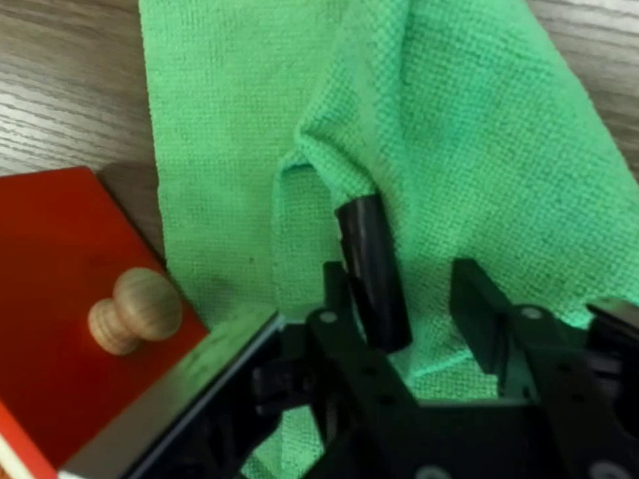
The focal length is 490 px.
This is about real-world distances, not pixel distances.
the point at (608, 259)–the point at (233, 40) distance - 13.7 cm
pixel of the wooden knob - (147, 307)
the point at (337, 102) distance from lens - 15.4 cm
